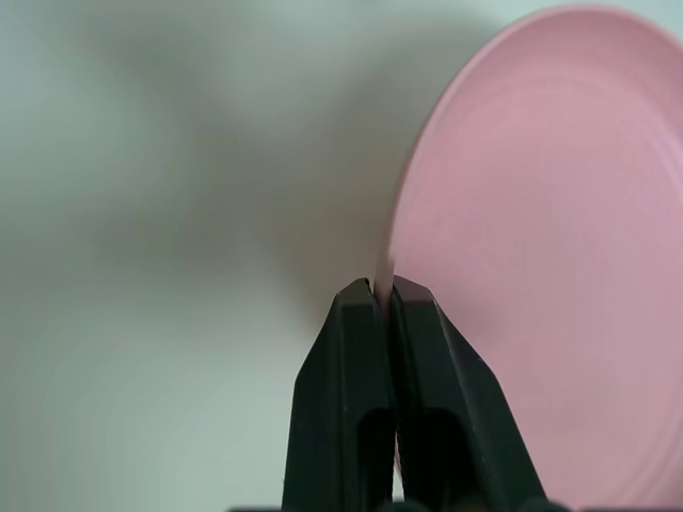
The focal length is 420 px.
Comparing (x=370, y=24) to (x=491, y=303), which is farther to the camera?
(x=370, y=24)

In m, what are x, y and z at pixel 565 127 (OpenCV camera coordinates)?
(0.078, -0.044, 0.142)

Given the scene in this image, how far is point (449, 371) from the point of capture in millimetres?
66

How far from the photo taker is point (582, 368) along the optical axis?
0.147 metres

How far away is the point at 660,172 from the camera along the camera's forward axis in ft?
0.531

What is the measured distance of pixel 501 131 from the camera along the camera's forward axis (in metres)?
0.129

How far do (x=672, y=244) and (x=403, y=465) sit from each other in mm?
163

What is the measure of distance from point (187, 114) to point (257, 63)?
0.034 metres

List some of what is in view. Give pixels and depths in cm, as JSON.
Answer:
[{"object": "pale pink plate", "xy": [544, 214], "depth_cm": 13.8}]

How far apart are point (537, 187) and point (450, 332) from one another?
8.5cm

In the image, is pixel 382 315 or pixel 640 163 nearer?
pixel 382 315

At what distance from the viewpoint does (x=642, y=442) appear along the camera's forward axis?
159 mm

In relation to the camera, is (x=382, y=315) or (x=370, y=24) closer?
(x=382, y=315)

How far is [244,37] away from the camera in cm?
15.7

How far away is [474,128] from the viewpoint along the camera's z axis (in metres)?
0.123

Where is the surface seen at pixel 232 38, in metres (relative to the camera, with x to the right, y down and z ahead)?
(-0.038, -0.081, 0.155)

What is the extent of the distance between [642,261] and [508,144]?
0.080m

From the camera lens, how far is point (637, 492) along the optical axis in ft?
0.505
